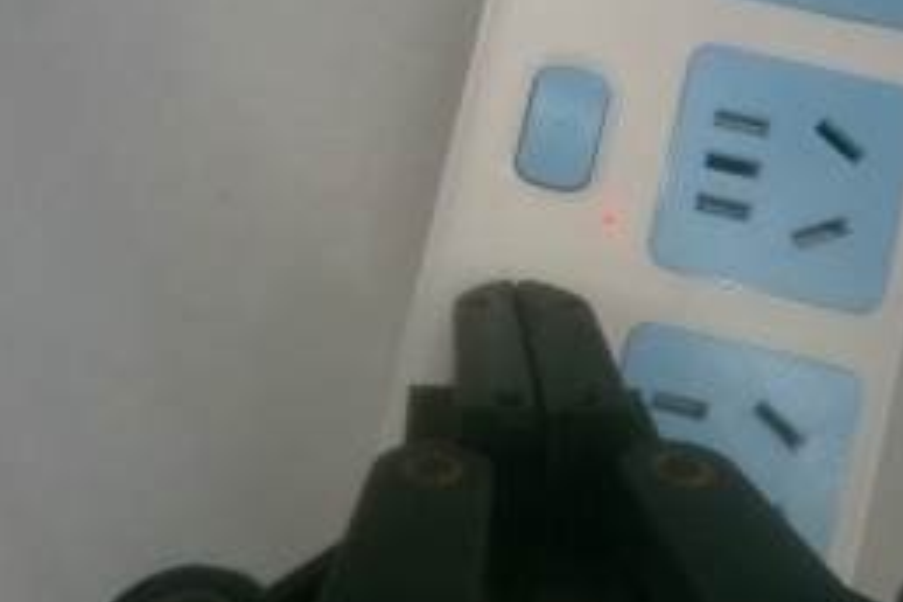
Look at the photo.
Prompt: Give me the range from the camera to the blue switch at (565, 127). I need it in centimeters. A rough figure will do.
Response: about 11 centimeters

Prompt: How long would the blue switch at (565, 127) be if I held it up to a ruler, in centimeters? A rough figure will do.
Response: about 2 centimeters

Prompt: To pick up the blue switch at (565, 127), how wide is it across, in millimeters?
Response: about 11 millimeters

